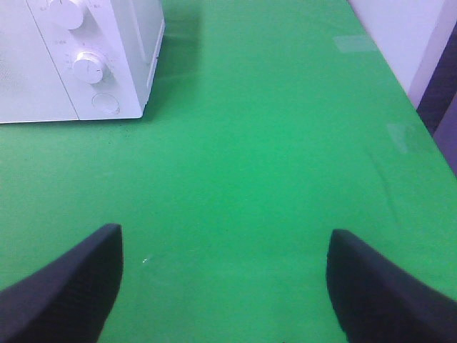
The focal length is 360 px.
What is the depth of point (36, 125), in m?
0.538
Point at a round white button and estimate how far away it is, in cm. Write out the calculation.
Position in the image: (89, 69)
Edges: (83, 81), (96, 56)
Apparent span = sqrt((96 - 83)**2 + (81 - 56)**2) = 28 px
Actual span ~ 3.7 cm
Depth = focal length * actual span / apparent span = 360 * 3.7 / 28 = 47.6 cm
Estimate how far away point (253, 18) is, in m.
0.726
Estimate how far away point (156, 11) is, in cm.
62.1
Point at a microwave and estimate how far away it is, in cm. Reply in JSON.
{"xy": [78, 58], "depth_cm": 43.0}
